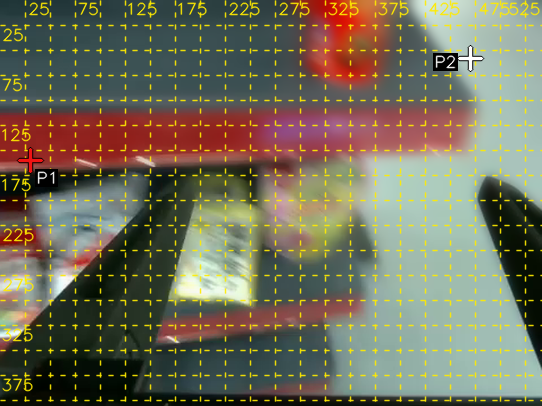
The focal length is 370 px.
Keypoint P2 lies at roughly 2028 mm from the camera.
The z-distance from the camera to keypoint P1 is 296 mm.
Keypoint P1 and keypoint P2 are 2330 mm apart.
